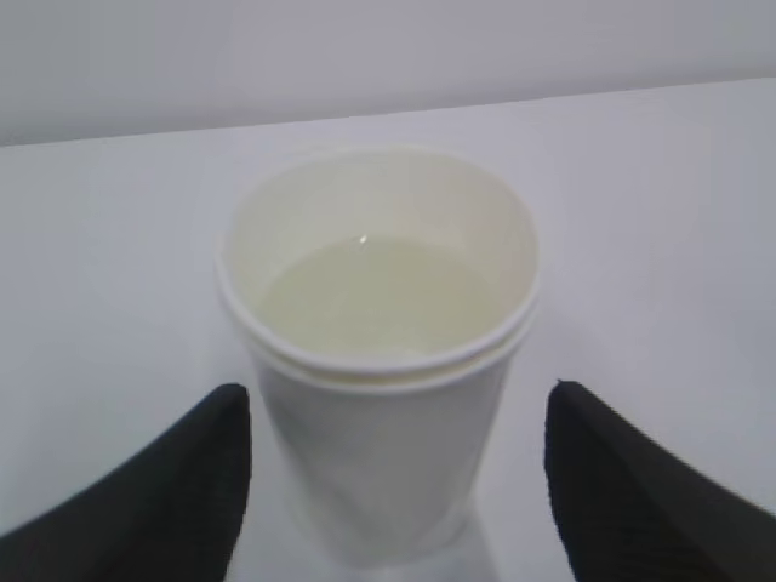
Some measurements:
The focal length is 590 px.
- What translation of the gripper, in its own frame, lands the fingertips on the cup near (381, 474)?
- Left by 0.2 in / down by 1.6 in / forward by 1.4 in.
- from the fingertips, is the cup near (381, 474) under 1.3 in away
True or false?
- False.
